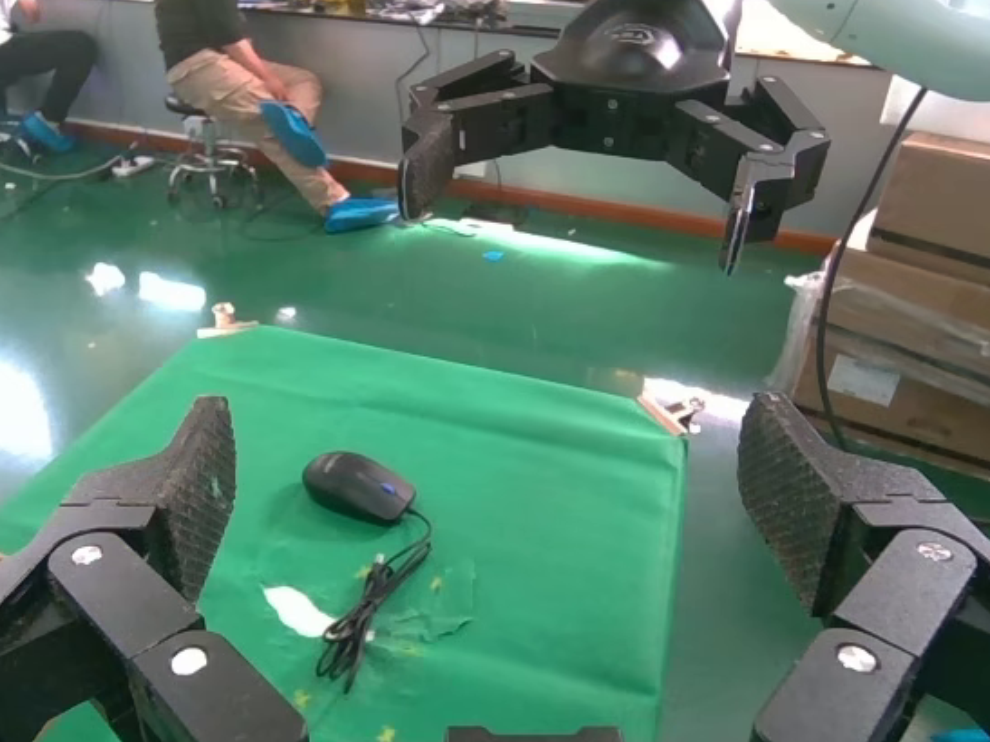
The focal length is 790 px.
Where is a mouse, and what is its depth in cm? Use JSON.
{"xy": [359, 485], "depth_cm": 71.8}
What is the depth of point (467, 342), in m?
2.592
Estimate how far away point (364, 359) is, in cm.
95.6
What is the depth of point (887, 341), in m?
1.907
